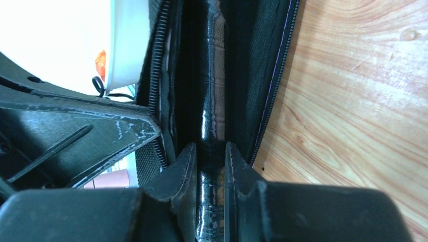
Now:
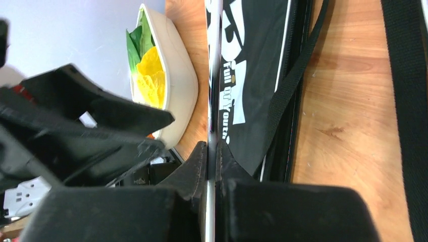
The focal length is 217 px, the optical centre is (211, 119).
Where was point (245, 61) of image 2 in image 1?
out of view
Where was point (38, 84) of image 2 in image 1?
moved
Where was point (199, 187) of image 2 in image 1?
on the gripper
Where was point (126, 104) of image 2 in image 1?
moved
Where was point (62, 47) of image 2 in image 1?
out of view
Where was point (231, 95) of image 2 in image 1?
out of view
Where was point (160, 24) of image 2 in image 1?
out of view
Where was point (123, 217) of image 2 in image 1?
on the gripper
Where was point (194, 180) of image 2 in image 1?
on the gripper
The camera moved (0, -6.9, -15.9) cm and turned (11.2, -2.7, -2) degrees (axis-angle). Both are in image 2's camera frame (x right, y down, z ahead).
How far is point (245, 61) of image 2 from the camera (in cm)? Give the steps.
Same point in image 1: out of view, so can't triangulate
Depth ≈ 27.9 cm
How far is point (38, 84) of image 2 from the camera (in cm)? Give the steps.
Same point in image 1: it moved, so can't triangulate
Depth ≈ 18.5 cm
